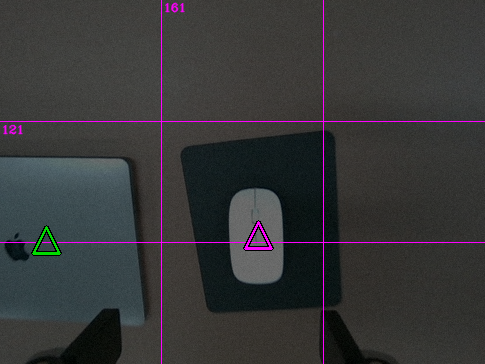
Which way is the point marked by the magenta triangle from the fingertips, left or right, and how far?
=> 2.8 cm right
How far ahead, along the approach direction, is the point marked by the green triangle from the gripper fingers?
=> 23.4 cm
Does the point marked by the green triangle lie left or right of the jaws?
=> left
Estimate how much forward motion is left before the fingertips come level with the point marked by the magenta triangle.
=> 20.4 cm
